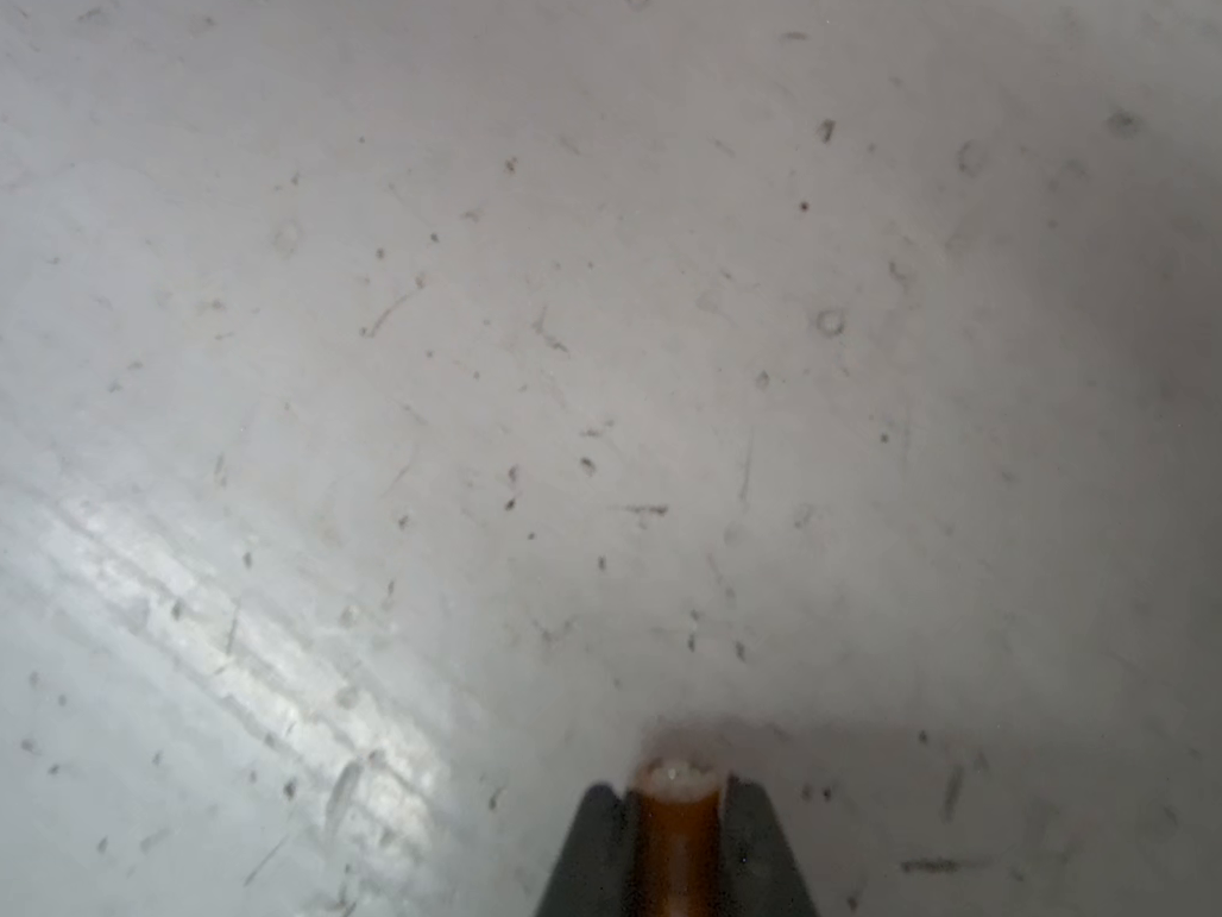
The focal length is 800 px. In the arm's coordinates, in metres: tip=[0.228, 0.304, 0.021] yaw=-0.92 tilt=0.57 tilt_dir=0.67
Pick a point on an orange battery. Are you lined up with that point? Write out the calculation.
Orange battery: at (674, 899)
Going straight down, the gripper lands at: (666, 822)
Gap right in the image: about 0.001 m
Gap up in the image: about -0.004 m
Image right, in the arm's axes = (cos(yaw), sin(yaw)) = (cos(-0.92), sin(-0.92)) = (0.606, -0.796)
Image up, in the arm's axes = (-sin(yaw), cos(yaw)) = (0.796, 0.606)
Move = gap right * image right + gap up * image up = 0.001 * (0.606, -0.796) + (-0.004) * (0.796, 0.606) = (-0.003, -0.003) m
Target = tip + move = (0.228, 0.304) + (-0.003, -0.003) = (0.225, 0.301) m
Distance to move = sqrt((-0.003)^2 + (-0.003)^2) = 0.004 m
Lined up (within 0.02 m)? 0.004 < 0.02, so yes
